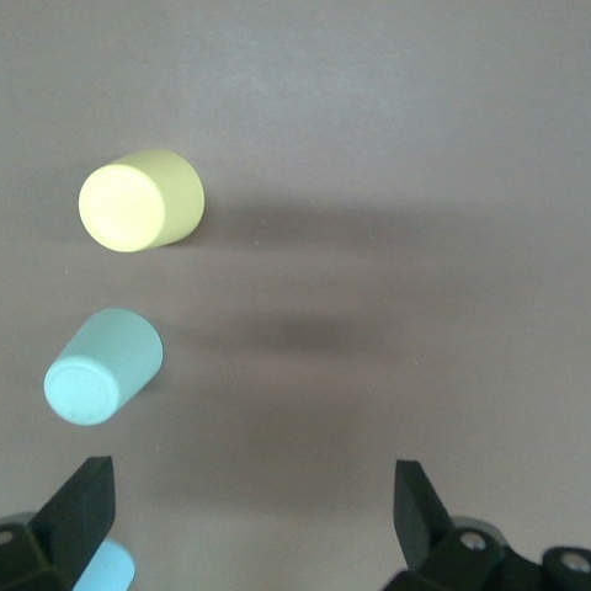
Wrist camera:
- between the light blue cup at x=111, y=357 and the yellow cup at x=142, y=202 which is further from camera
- The light blue cup.
